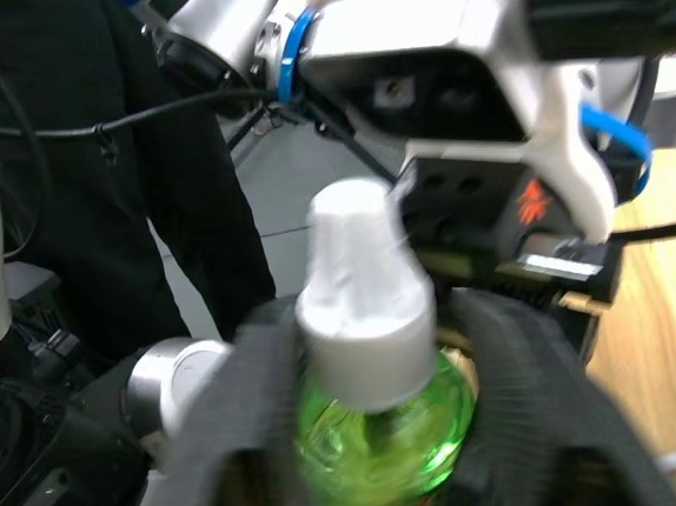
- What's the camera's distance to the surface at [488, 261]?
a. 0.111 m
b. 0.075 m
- a
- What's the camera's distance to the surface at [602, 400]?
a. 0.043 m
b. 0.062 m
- b
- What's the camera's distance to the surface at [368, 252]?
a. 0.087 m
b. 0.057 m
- a
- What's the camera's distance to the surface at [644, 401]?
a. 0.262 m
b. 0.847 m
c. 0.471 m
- a
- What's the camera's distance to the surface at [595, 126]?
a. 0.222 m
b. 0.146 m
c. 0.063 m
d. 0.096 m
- b
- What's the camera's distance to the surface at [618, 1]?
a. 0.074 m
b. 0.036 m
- a
